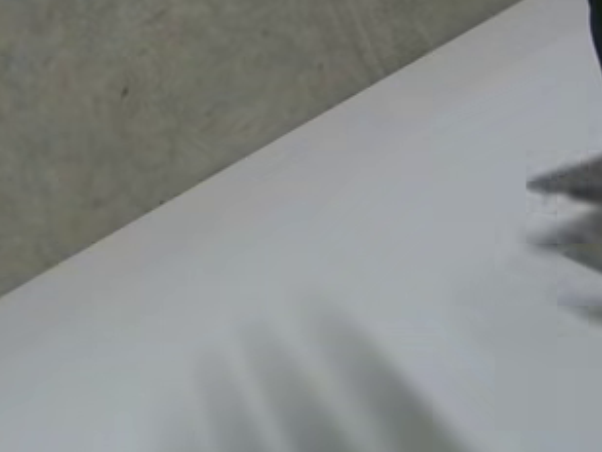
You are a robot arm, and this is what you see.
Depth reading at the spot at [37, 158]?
approx. 62.8 centimetres
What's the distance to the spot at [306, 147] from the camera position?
approx. 60.6 centimetres
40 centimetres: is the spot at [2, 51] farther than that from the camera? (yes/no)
yes
